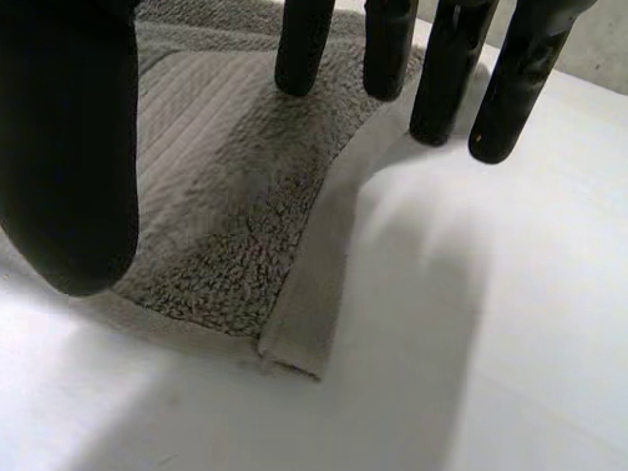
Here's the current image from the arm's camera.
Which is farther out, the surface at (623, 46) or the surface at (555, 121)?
It's the surface at (623, 46).

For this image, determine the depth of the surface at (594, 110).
It's about 19.6 inches away.

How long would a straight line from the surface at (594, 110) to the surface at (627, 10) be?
approx 5.1 inches

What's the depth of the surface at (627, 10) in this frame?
It's 20.8 inches away.

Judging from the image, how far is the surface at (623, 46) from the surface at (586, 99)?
The distance is about 3.5 inches.

